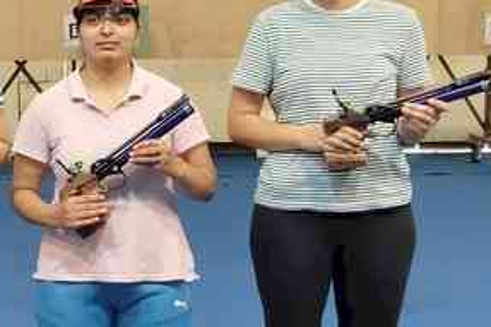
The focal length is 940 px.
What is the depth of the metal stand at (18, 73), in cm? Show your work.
Edges: (2, 87), (42, 87)
Real span ~ 33.3 cm
Span in the image = 42 - 2 = 40 px
Depth = focal length * real span / span in the image = 940 * 33.3 / 40 = 782.5 cm
